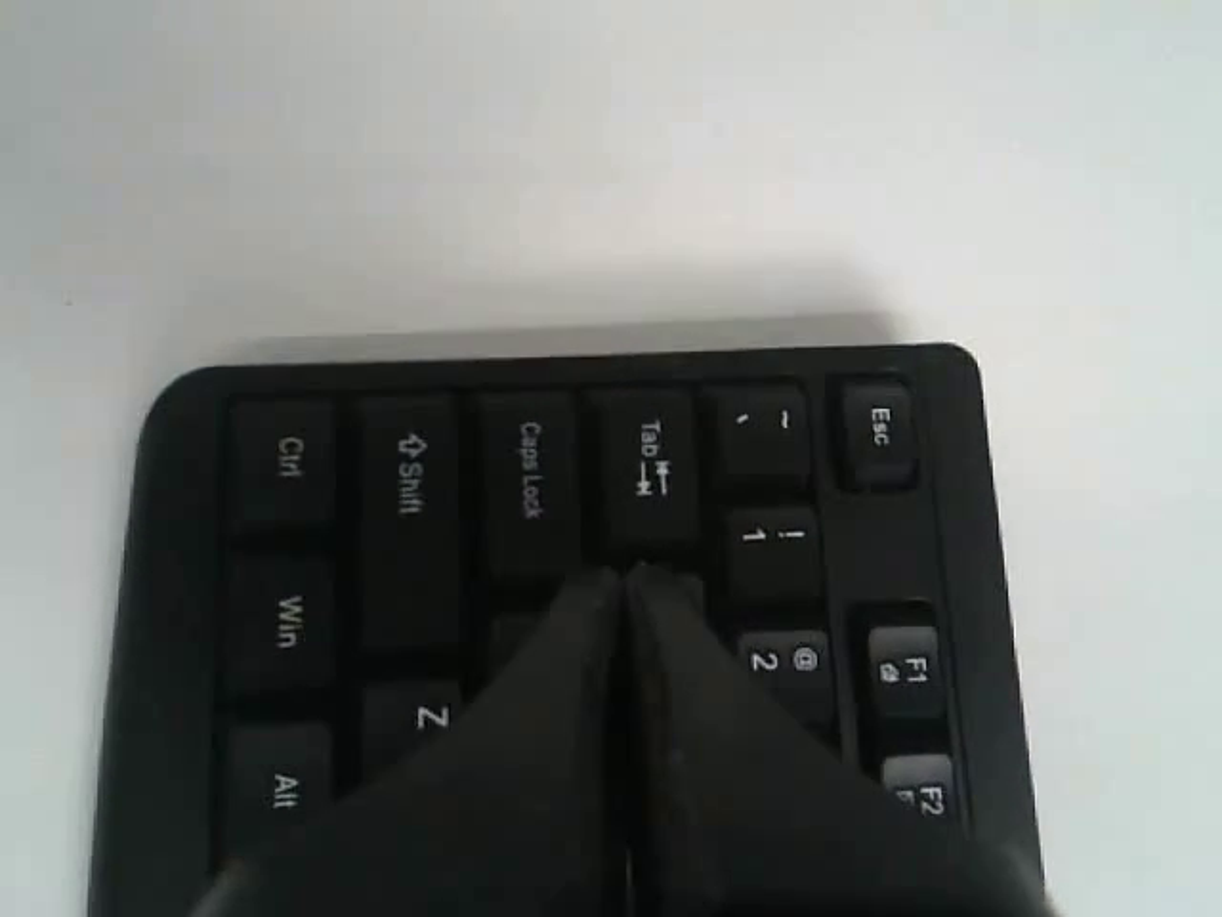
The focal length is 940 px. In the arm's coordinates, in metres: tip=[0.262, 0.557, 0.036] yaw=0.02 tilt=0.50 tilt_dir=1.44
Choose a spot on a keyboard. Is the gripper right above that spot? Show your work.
Keyboard: at (354, 535)
Going straight down, the gripper lands at: (592, 649)
Offset right in the image: about -0.039 m
Offset up in the image: about 0.019 m
Image right, in the arm's axes = (cos(yaw), sin(yaw)) = (cos(0.02), sin(0.02)) = (1.000, 0.020)
Image up, in the arm's axes = (-sin(yaw), cos(yaw)) = (-0.020, 1.000)
Move = offset right * image right + offset up * image up = -0.039 * (1.000, 0.020) + 0.019 * (-0.020, 1.000) = (-0.039, 0.018) m
Target = tip + move = (0.262, 0.557) + (-0.039, 0.018) = (0.223, 0.575) m
Length of the move = sqrt((-0.039)^2 + 0.018^2) = 0.043 m
Lined up (within 0.02 m)? 0.043 >= 0.02, so no
